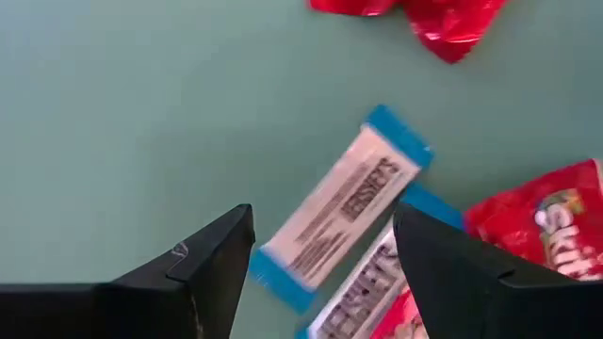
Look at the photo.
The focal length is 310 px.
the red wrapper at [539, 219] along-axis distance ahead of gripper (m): 0.023
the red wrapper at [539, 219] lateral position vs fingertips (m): 0.096 to the right
